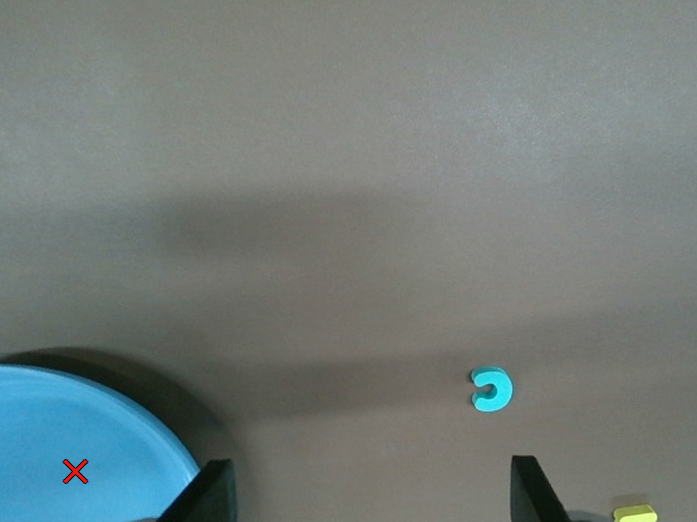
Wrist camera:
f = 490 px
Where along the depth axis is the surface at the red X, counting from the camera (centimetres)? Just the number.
27
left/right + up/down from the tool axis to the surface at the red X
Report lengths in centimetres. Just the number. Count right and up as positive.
[-17, -5]
